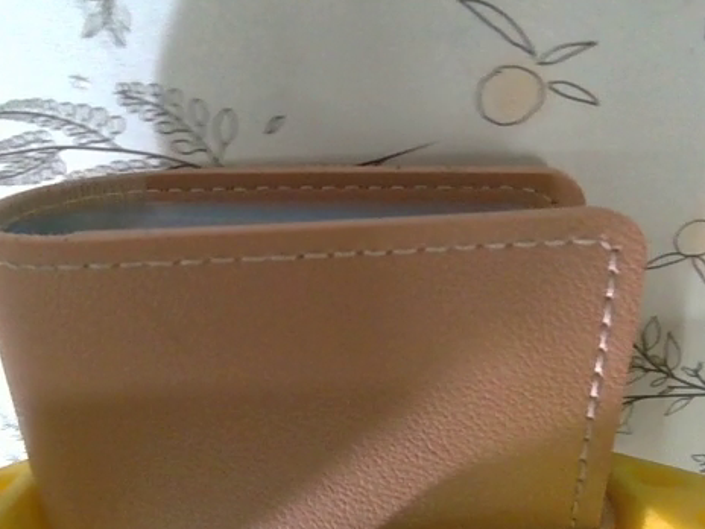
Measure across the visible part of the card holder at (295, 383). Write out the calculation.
Physical span ~ 6.8 cm
Opposite edges: (12, 395), (620, 395)
Span in pixels = 620 - 12 = 608 px
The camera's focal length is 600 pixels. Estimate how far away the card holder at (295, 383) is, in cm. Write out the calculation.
Distance = focal length * physical span / span in pixels = 600 * 6.8 / 608 = 6.7 cm
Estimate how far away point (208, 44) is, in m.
0.078
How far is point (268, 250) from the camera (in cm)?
5.9
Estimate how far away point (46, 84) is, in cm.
8.1
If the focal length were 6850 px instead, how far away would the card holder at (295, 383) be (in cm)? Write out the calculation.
Distance = focal length * physical span / span in pixels = 6850 * 6.8 / 608 = 76.6 cm
